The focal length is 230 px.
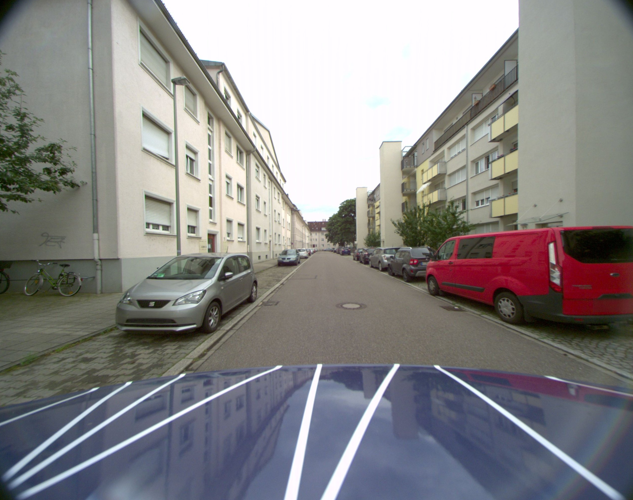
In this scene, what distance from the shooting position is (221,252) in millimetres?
15017

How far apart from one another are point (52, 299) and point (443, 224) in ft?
69.8

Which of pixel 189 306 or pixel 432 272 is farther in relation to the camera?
pixel 432 272

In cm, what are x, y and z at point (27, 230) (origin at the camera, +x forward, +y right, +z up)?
(733, -910, 60)

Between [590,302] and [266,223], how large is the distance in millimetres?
23890

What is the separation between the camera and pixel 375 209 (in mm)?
56871

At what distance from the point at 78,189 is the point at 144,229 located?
2.03m

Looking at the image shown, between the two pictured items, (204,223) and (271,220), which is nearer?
(204,223)

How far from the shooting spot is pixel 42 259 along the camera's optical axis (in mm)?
7340

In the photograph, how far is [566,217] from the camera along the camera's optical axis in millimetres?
8179

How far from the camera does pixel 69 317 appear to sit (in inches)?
211

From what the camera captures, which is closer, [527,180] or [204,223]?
[527,180]

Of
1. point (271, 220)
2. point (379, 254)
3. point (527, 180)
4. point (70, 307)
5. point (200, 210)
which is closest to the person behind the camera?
point (70, 307)

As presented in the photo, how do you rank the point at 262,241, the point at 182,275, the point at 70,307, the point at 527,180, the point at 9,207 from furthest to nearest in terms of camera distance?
1. the point at 262,241
2. the point at 527,180
3. the point at 9,207
4. the point at 70,307
5. the point at 182,275

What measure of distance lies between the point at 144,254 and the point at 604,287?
473 inches

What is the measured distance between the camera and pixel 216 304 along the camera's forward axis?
438 cm

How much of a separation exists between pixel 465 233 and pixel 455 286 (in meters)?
14.5

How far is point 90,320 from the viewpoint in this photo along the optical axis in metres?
5.21

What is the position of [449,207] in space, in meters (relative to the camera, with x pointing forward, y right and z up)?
(19.21, 11.29, 3.60)

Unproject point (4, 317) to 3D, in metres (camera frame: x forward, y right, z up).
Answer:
(5.33, -7.14, -1.54)

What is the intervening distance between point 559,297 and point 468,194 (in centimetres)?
1939

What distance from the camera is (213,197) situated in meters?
14.3

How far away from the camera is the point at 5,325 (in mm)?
4803
